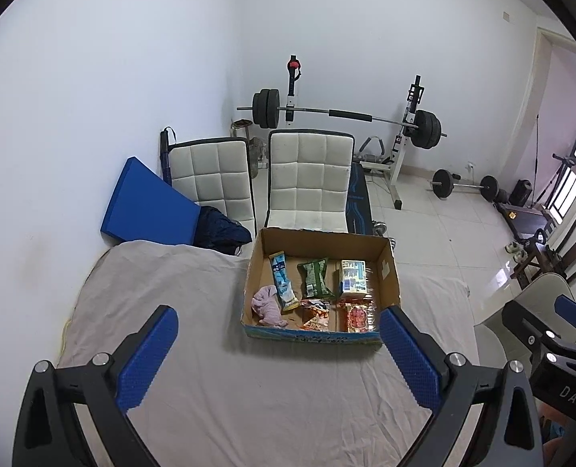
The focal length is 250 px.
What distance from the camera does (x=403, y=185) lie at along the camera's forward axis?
2.238m

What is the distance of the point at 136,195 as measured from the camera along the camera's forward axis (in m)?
0.754

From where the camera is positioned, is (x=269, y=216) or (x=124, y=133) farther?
(x=269, y=216)

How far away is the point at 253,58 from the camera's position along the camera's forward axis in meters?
1.637

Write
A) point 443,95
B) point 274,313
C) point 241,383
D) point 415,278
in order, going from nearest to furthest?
1. point 241,383
2. point 274,313
3. point 415,278
4. point 443,95

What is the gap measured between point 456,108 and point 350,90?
3.552 feet

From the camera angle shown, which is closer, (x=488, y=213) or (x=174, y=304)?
(x=174, y=304)

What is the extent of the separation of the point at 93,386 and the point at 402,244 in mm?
1900

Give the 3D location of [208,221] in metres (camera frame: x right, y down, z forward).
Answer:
(-0.364, -0.057, 1.083)

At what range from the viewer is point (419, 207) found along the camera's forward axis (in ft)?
6.607

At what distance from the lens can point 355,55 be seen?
1.550 meters

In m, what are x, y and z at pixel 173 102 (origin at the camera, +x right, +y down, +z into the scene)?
(-0.544, -0.632, 0.966)

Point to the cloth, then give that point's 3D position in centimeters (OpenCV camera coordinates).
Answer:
[276,423], at (-2.0, 39.6, 40.0)

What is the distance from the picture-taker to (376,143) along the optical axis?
6.891 ft

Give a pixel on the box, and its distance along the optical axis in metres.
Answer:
(390,273), 0.577 metres

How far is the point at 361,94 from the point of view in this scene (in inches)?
70.78

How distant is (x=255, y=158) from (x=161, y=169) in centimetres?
126.2

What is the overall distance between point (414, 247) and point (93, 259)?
1.918 metres

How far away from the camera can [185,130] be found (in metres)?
1.150
